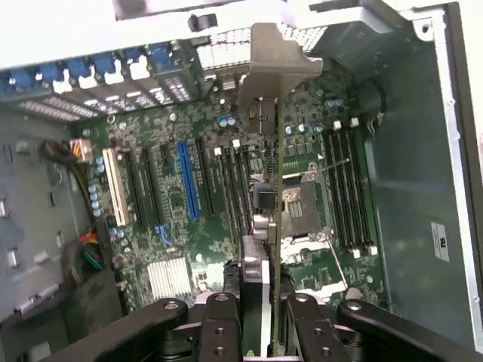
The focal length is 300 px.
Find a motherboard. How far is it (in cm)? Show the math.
Position in the image: (178, 173)
Endpoints: (107, 223), (367, 184)
Size in pixels = √((367 − 107)² + (223 − 184)²) = 263 px
True size ≈ 30.4 cm
Depth = focal length × true size / size in pixels = 300 × 30.4 / 263 = 34.7 cm
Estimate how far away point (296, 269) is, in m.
0.35
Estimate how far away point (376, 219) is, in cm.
34.6
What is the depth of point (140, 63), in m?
0.23
